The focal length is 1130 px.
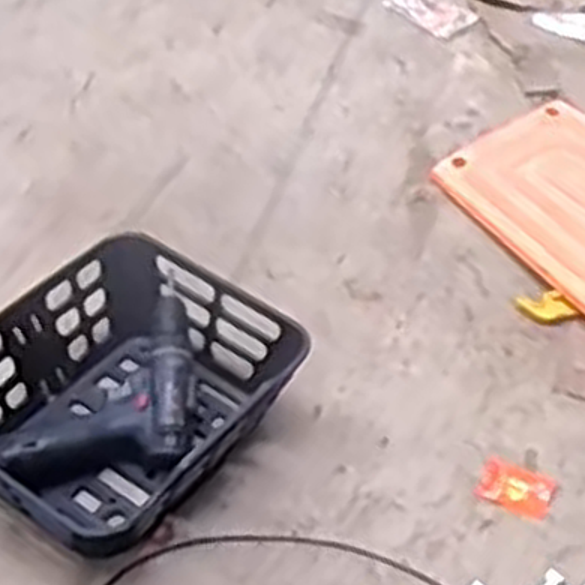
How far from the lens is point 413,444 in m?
1.181

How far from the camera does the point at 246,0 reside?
1757 mm

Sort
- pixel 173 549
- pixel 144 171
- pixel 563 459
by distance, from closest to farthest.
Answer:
pixel 173 549 → pixel 563 459 → pixel 144 171

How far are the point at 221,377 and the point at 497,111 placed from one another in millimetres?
682

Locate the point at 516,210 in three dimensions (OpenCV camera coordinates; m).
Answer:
(0.284, -0.102, 1.429)

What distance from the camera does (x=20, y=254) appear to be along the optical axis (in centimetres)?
135.7

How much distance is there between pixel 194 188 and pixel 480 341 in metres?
0.430

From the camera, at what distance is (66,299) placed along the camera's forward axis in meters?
1.189

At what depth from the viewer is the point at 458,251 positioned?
1412 millimetres

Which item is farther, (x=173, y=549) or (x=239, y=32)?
(x=239, y=32)

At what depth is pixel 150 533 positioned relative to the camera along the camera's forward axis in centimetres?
106.6

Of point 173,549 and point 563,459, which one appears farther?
point 563,459

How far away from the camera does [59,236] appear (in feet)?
4.539

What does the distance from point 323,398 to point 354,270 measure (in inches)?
8.54

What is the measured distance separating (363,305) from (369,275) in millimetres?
56

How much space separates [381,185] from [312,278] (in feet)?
0.672

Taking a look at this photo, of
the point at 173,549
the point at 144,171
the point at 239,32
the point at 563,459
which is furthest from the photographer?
the point at 239,32

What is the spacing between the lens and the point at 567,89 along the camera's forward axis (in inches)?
65.21

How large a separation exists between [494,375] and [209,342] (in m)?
0.324

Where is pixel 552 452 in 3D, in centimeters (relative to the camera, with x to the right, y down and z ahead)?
(27.9, 17.1, 119.0)

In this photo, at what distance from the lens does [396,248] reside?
4.632 ft

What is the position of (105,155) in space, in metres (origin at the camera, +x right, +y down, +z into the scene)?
(-0.243, -0.177, 1.494)

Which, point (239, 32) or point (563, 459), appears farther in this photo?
point (239, 32)
